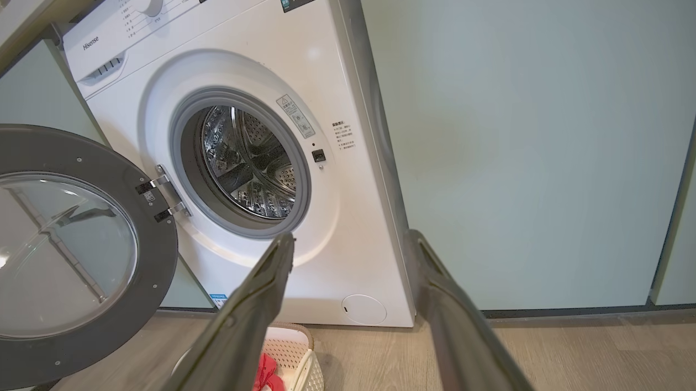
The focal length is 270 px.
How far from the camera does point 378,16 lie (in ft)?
1.21

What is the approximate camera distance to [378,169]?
482mm

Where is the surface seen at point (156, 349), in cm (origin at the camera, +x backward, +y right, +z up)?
(-85.5, -62.2, -50.4)

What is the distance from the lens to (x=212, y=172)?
0.69 meters

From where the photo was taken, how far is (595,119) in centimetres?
37.1

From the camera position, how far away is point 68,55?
529mm

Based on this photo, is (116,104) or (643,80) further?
(116,104)

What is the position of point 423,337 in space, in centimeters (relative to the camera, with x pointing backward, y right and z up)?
(-65.6, 18.3, -34.5)

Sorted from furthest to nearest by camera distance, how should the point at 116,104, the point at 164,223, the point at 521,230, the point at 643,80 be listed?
1. the point at 164,223
2. the point at 116,104
3. the point at 521,230
4. the point at 643,80

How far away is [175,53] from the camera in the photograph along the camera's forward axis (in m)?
0.47

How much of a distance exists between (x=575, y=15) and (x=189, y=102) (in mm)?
628

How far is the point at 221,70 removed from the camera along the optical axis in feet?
1.54

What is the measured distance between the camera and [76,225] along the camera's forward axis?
19.85 inches

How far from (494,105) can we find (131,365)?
1.19 metres

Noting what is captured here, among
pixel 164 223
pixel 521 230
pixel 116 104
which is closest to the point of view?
pixel 521 230

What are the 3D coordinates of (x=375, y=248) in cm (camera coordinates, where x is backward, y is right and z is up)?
(-55.8, 5.6, -11.0)

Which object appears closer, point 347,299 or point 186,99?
point 186,99

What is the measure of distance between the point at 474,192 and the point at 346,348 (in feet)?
1.65

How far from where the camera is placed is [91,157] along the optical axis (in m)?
0.51

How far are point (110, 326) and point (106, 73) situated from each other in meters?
0.52

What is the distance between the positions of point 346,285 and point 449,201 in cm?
31.5

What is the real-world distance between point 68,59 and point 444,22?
74.0 cm
